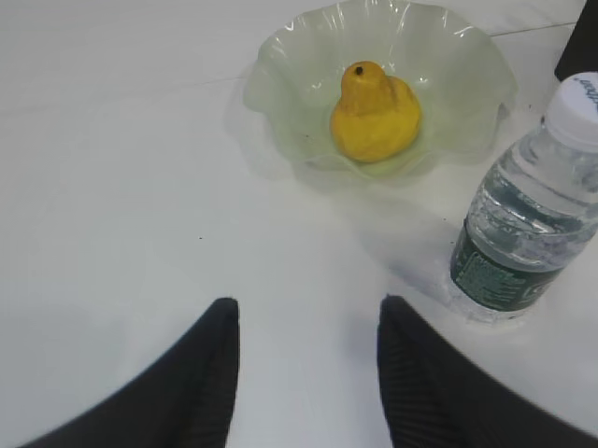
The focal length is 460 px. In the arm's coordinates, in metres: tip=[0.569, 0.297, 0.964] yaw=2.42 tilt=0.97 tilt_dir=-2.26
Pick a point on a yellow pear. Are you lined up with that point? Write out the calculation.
Yellow pear: at (377, 114)
Spot straight below the gripper: (318, 443)
Error right in the image ≈ 0.049 m
Error up in the image ≈ 0.219 m
Image right, in the arm's axes = (cos(yaw), sin(yaw)) = (cos(2.42), sin(2.42)) = (-0.751, 0.661)
Image up, in the arm's axes = (-sin(yaw), cos(yaw)) = (-0.661, -0.751)
Move = error right * image right + error up * image up = 0.049 * (-0.751, 0.661) + 0.219 * (-0.661, -0.751) = (-0.182, -0.132) m
Goal = tip + move = (0.569, 0.297) + (-0.182, -0.132) = (0.387, 0.165) m
Length of the move = sqrt((-0.182)^2 + (-0.132)^2) = 0.225 m
Lined up (within 0.02 m)? 0.225 >= 0.02, so no
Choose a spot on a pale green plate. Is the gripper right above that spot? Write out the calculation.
Pale green plate: at (460, 77)
Spot straight below the gripper: (318, 443)
Error right in the image ≈ 0.131 m
Error up in the image ≈ 0.293 m
Image right, in the arm's axes = (cos(yaw), sin(yaw)) = (cos(2.42), sin(2.42)) = (-0.751, 0.661)
Image up, in the arm's axes = (-sin(yaw), cos(yaw)) = (-0.661, -0.751)
Move = error right * image right + error up * image up = 0.131 * (-0.751, 0.661) + 0.293 * (-0.661, -0.751) = (-0.292, -0.133) m
Goal = tip + move = (0.569, 0.297) + (-0.292, -0.133) = (0.277, 0.164) m
Length of the move = sqrt((-0.292)^2 + (-0.133)^2) = 0.321 m
Lined up (within 0.02 m)? 0.321 >= 0.02, so no
